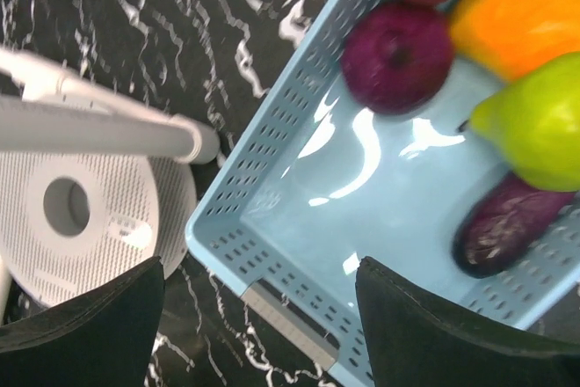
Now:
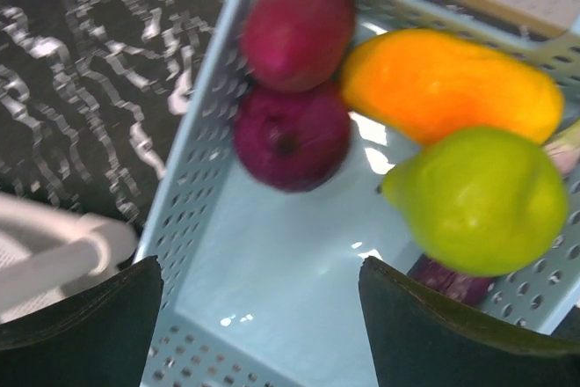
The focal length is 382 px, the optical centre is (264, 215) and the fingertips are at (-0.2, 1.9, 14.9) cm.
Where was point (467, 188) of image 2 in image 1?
[575, 92]
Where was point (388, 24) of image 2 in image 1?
out of view
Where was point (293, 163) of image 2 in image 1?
[400, 77]
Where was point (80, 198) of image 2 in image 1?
[170, 103]
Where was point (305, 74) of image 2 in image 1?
out of view
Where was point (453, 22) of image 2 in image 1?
out of view
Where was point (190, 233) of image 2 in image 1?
[278, 141]
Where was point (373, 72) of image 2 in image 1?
[489, 7]
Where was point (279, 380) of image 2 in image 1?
[326, 297]
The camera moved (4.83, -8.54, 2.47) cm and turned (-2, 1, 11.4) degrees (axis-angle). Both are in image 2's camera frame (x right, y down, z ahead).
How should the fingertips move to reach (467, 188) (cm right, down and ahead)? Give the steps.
Same point in image 1: (575, 92)
Lens distortion: small
Corrected for the turn = (575, 92) rotated by (2, -1, -11.4) degrees = (537, 20)
Shift in y = 20 - 188 = -168 px
Pixels from centre = 20 - 215 = -195 px
Depth = (focal length * move down - pixels from centre * move ahead) / shift = (382 * (-8.54) - (-195) * 2.47) / (-168) = (-3262.28 - (-481.65)) / (-168) = -2780.63 / (-168) = 16.6 cm
Right of the camera = (x - centre x) * depth / focal length = (467 - 264) * 16.6 / 382 = 8.8 cm
Down from the camera = (y - centre y) * depth / focal length = (188 - 215) * 16.6 / 382 = -1.2 cm
Offset = (right, down, depth) - fingertips = (8.8, -1.2, 16.6) - (-0.2, 1.9, 14.9) = (9.0, -3.1, 1.7) cm
Between the fingers? no
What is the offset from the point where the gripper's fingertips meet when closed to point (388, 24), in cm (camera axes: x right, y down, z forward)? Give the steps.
Same point in image 1: out of view, so can't triangulate
Estimated depth ≈ 23.3 cm
Right of the camera = (x - centre x) * depth / focal length = (388 - 264) * 23.3 / 382 = 7.6 cm
Down from the camera = (y - centre y) * depth / focal length = (24 - 215) * 23.3 / 382 = -11.7 cm
Offset = (right, down, depth) - fingertips = (7.6, -11.7, 23.3) - (-0.2, 1.9, 14.9) = (7.8, -13.6, 8.4) cm
Between the fingers? no
